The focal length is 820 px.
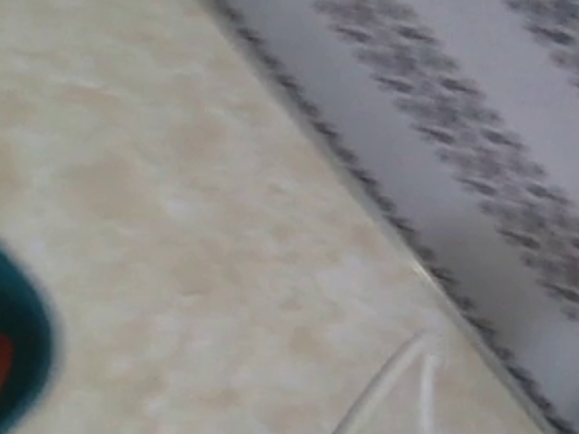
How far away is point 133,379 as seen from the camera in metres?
0.46

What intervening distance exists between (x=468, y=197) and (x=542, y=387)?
191 millimetres

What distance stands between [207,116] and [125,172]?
11.2 cm

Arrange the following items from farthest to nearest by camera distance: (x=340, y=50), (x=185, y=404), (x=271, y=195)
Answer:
(x=340, y=50) > (x=271, y=195) > (x=185, y=404)

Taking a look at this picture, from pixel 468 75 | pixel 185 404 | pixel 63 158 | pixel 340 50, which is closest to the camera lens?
pixel 185 404

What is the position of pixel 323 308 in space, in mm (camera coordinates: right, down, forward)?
(25, 67, 589)

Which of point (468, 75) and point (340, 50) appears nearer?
point (468, 75)

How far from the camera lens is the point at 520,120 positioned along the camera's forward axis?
0.69m

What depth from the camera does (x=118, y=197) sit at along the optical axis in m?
0.53

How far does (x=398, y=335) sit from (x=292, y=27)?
1.065 feet

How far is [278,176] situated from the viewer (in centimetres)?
64.6

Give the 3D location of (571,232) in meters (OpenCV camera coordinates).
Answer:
(0.240, 0.013, 0.698)

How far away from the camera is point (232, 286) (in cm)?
54.6

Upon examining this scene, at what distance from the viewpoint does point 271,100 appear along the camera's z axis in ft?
2.30

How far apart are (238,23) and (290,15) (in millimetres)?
61

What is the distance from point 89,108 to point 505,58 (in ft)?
1.13

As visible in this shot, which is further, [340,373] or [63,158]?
[340,373]

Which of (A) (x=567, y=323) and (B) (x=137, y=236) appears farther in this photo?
(A) (x=567, y=323)

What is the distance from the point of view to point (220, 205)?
584 millimetres

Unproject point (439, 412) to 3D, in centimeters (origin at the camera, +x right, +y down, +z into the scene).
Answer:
(11.1, 14.6, 60.4)

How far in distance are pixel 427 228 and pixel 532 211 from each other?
102 mm

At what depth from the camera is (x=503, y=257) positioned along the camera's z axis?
0.74 metres

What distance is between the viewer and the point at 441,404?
0.61 m
